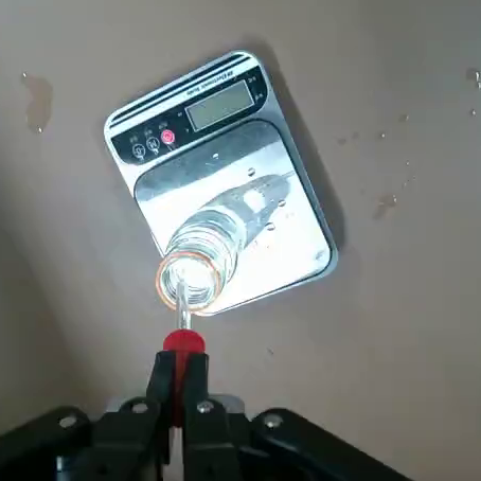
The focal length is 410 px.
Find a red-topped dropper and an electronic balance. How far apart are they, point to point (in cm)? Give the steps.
Red-topped dropper: at (182, 343), depth ≈ 15.5 cm
Electronic balance: at (195, 109), depth ≈ 34.2 cm
Difference across the image ≈ 14.3 cm
Depth difference = 34.2 - 15.5 = 18.7 cm
Distance = √(difference across the image² + depth difference²) = √(14.3² + 18.7²) = 23.5 cm
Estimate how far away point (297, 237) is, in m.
0.35
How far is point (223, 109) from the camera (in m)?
0.34
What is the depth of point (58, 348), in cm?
45.4
